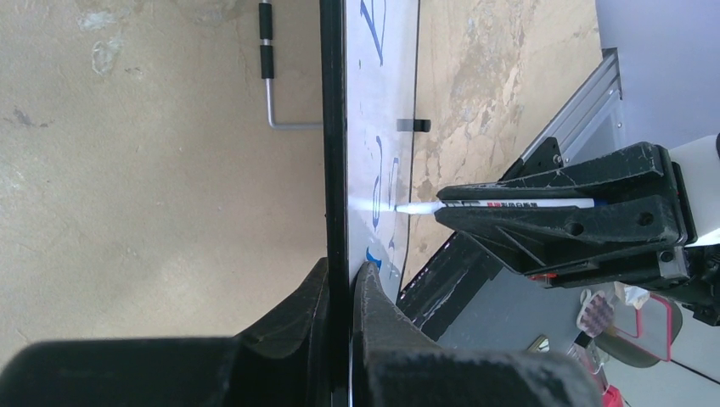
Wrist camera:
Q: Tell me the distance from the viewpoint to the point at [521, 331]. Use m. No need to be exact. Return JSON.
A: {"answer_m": 0.66}
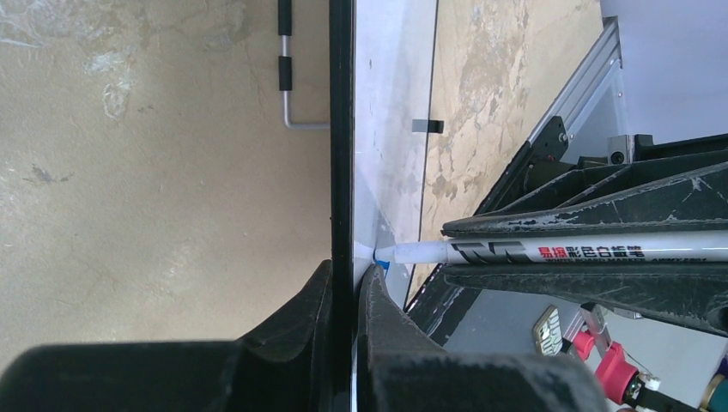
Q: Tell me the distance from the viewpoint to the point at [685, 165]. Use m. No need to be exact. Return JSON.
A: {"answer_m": 0.13}
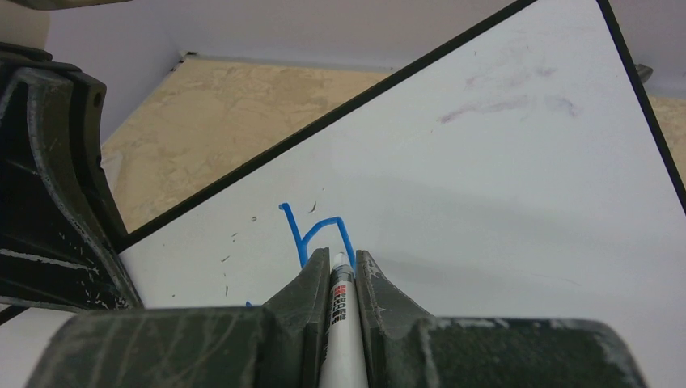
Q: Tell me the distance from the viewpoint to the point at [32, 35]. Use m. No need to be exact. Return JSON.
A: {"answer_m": 0.15}
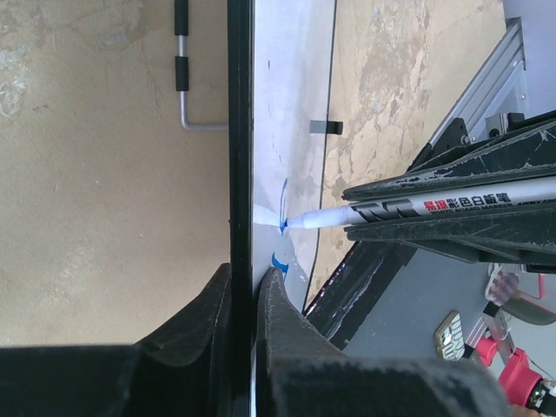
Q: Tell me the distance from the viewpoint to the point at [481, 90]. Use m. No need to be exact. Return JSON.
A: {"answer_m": 0.59}
